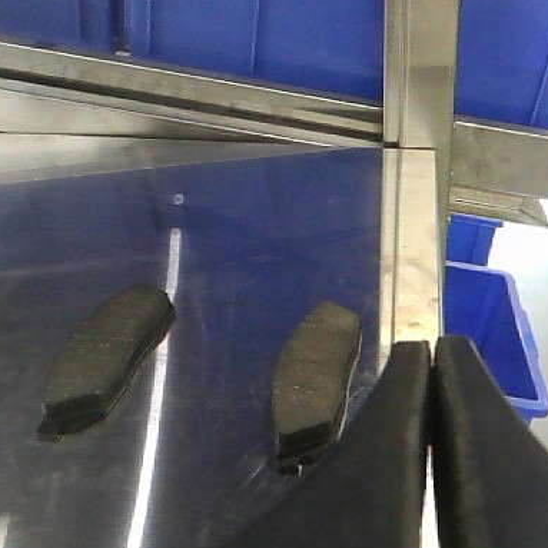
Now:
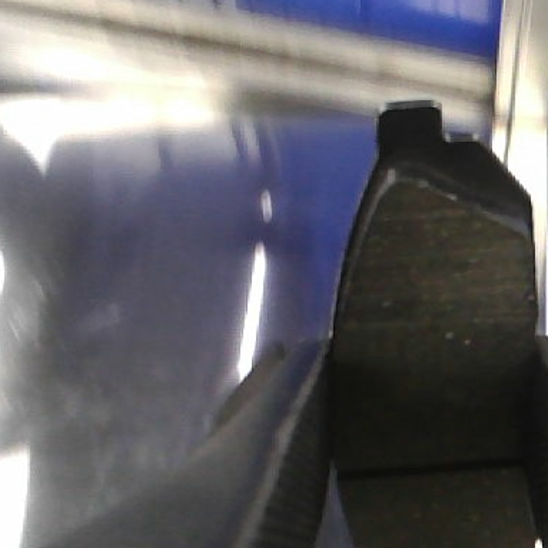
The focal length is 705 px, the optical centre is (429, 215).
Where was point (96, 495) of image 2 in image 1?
out of view
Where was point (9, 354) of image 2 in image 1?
out of view
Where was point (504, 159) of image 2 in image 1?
[395, 174]
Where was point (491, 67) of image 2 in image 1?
[378, 112]
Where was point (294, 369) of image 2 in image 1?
on the gripper
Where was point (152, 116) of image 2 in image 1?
[36, 150]
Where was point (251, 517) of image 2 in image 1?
on the gripper
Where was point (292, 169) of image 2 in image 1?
[181, 182]
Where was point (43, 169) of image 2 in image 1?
out of view
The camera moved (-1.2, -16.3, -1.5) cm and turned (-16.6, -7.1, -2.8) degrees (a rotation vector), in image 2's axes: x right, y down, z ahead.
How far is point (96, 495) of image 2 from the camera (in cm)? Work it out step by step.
Match in image 1: out of view, so can't triangulate
Depth by eye ≈ 37.7 cm
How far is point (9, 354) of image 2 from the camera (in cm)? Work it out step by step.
Match in image 1: out of view, so can't triangulate
Depth by eye ≈ 43.5 cm
